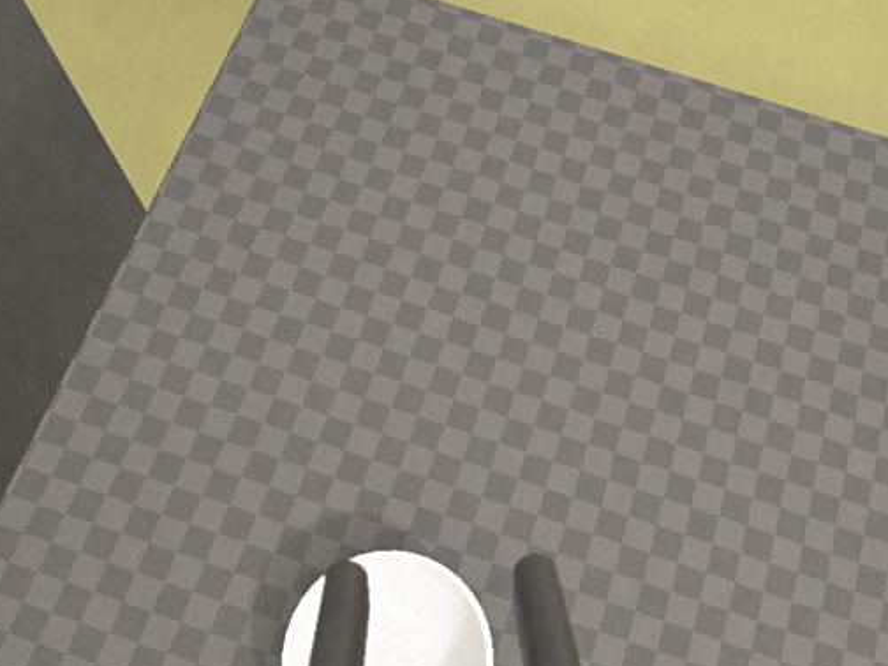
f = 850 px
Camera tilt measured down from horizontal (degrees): 69 deg
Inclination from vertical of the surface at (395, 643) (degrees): 90 deg
